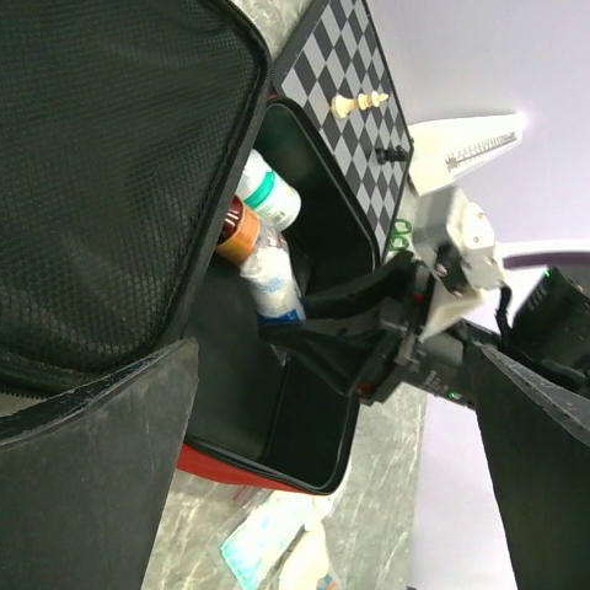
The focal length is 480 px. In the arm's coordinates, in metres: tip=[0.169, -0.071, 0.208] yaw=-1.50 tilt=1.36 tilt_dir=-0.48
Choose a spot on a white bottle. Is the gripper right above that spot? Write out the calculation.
White bottle: pixel (263, 189)
Spot straight below the gripper: (76, 350)
Gap right in the picture ~ 0.174 m
Gap up in the picture ~ 0.126 m
Picture right, in the arm's axes = (cos(yaw), sin(yaw)) = (cos(-1.50), sin(-1.50)) = (0.071, -0.997)
Picture up, in the arm's axes = (-sin(yaw), cos(yaw)) = (0.997, 0.071)
Move = gap right * picture right + gap up * picture up = 0.174 * (0.071, -0.997) + 0.126 * (0.997, 0.071) = (0.138, -0.165) m
New position = tip + move = (0.169, -0.071) + (0.138, -0.165) = (0.307, -0.236) m
Distance to move = sqrt(0.138**2 + (-0.165)**2) = 0.215 m
Lined up (within 0.02 m)? 0.215 >= 0.02, so no
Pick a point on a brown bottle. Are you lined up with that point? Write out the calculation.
Brown bottle: pixel (241, 221)
Spot straight below the gripper: (76, 350)
Gap right in the picture ~ 0.147 m
Gap up in the picture ~ 0.093 m
Picture right, in the arm's axes = (cos(yaw), sin(yaw)) = (cos(-1.50), sin(-1.50)) = (0.071, -0.997)
Picture up, in the arm's axes = (-sin(yaw), cos(yaw)) = (0.997, 0.071)
Move = gap right * picture right + gap up * picture up = 0.147 * (0.071, -0.997) + 0.093 * (0.997, 0.071) = (0.103, -0.140) m
New position = tip + move = (0.169, -0.071) + (0.103, -0.140) = (0.272, -0.211) m
Distance to move = sqrt(0.103**2 + (-0.140)**2) = 0.174 m
Lined up (within 0.02 m)? 0.174 >= 0.02, so no
